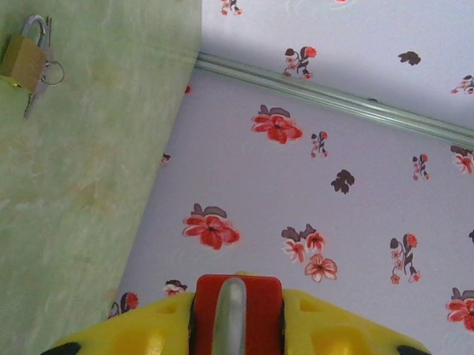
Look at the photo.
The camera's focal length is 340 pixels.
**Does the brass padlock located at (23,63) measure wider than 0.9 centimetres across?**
yes

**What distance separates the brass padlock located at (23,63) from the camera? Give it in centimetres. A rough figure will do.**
18

